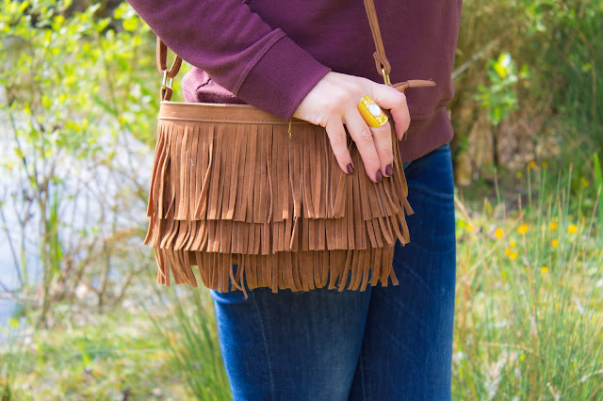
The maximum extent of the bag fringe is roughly 260 millimetres.
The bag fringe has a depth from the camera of 905 millimetres.
